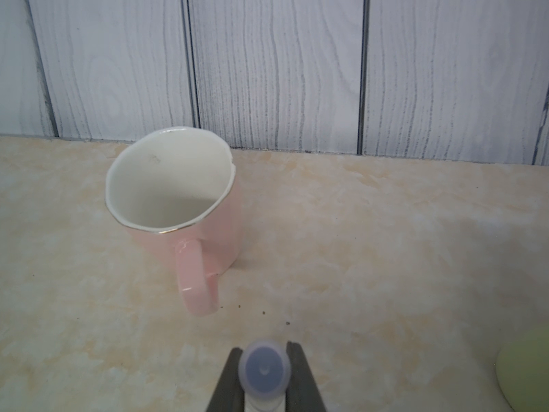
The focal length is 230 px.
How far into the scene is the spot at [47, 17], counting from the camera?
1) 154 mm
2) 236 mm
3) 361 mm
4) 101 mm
2) 236 mm
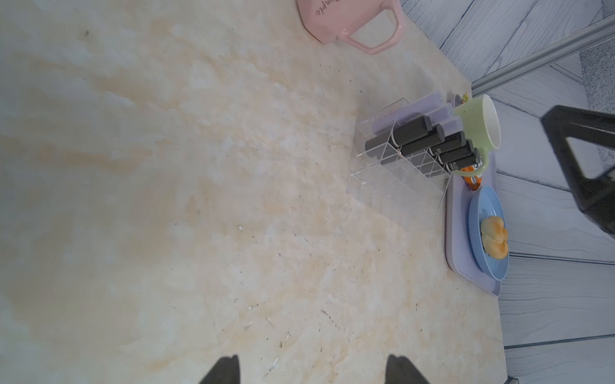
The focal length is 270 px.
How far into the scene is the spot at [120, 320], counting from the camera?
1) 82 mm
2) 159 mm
2) 159 mm
